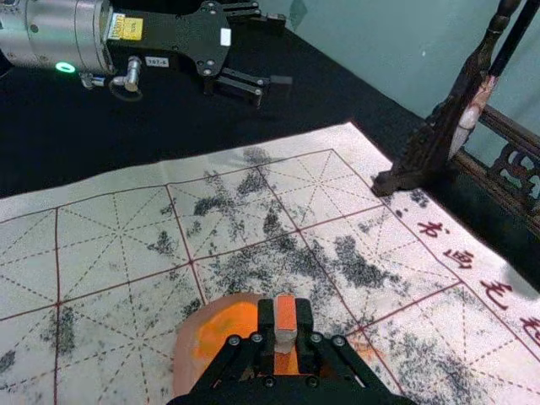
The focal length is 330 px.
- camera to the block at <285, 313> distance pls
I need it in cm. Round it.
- 15cm.
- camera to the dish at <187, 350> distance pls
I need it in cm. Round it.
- 21cm.
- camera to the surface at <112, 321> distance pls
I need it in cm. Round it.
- 23cm.
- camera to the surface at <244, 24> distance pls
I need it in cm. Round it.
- 30cm.
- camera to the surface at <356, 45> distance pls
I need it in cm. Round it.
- 54cm.
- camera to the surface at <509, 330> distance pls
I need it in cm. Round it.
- 24cm.
